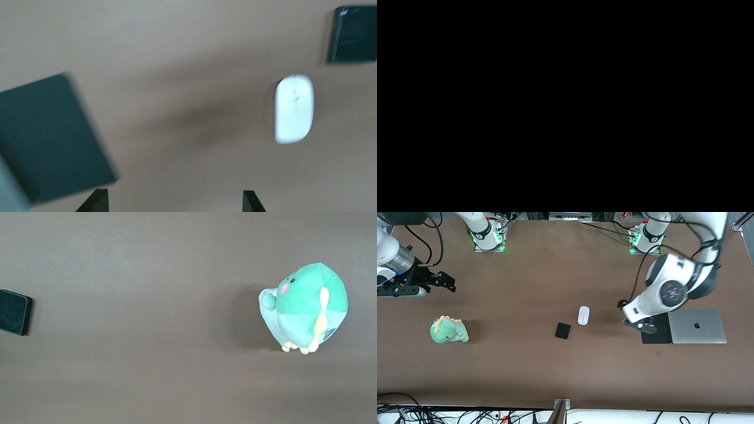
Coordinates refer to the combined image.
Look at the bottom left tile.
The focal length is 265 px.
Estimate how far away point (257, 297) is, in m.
0.551
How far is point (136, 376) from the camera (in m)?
0.582
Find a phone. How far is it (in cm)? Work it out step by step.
Location: (11, 311)
Edges: (7, 331), (14, 292)
Size in pixels = √((14 - 7)² + (331 - 292)²) = 40 px
True size ≈ 8.5 cm
Distance from the camera = focal length × true size / size in pixels = 265 × 8.5 / 40 = 56.3 cm
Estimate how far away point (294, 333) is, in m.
0.410
